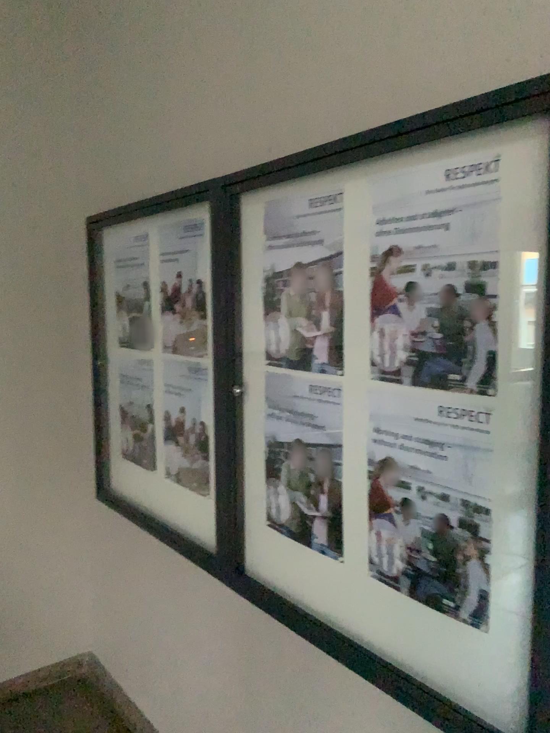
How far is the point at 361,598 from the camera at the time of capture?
135cm

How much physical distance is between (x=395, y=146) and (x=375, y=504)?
2.40 ft

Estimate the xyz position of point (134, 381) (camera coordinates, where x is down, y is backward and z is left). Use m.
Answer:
(0.08, -2.25, 0.51)

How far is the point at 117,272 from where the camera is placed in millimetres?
2299

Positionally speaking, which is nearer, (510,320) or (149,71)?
(510,320)

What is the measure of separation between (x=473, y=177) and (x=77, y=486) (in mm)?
2216

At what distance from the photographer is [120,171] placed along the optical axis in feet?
7.39

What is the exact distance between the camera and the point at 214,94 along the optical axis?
1708 mm

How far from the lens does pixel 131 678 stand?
2469 millimetres

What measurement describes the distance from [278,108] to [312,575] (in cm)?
114

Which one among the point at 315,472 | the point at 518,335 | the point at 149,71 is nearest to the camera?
the point at 518,335

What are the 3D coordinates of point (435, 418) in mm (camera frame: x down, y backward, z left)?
(114, -1166, -309)

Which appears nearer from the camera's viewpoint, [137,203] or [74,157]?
[137,203]

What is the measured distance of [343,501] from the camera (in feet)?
4.50

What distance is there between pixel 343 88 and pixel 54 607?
8.00ft

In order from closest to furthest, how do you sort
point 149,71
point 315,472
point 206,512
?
point 315,472, point 206,512, point 149,71

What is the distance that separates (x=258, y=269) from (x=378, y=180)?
0.46m

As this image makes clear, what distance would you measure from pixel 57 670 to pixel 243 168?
2312 mm

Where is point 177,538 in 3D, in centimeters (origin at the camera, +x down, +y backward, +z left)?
(61, -205, 32)

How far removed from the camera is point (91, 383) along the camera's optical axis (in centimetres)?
255

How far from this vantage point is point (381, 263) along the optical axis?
1253mm

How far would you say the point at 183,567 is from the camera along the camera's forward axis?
205 cm

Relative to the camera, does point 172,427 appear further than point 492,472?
Yes
